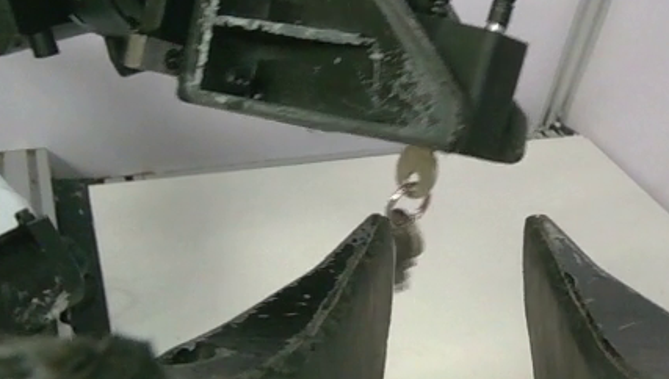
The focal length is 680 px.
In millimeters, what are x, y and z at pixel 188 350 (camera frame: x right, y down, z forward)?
(-16, 18, 83)

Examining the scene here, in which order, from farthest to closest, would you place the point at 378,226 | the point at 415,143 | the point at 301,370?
the point at 415,143 → the point at 378,226 → the point at 301,370

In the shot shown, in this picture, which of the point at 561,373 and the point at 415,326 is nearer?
the point at 561,373

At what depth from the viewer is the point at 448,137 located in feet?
0.500

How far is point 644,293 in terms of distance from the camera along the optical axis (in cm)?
73.9

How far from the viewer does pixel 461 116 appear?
0.499 ft

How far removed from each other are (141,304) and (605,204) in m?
0.582

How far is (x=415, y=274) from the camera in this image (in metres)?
0.720

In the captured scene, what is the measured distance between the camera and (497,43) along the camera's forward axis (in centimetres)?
15.2

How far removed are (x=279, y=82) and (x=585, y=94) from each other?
91.4 centimetres

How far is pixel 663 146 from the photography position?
87.3 cm

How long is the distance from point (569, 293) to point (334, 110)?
3.82 inches

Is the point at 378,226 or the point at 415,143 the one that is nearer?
the point at 378,226

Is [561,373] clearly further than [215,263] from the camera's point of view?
No

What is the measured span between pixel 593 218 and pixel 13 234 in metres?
0.646

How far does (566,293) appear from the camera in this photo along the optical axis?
9.3cm

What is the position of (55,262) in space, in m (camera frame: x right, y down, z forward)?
(-0.185, 0.048, 0.502)

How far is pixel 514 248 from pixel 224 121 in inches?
15.31

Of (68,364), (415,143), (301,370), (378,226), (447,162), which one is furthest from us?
(447,162)

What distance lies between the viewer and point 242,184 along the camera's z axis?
0.808 meters

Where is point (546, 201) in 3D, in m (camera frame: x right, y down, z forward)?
(0.277, 0.016, 0.856)

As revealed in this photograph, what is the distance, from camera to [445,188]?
84.9cm

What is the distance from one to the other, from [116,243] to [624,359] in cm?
68.5
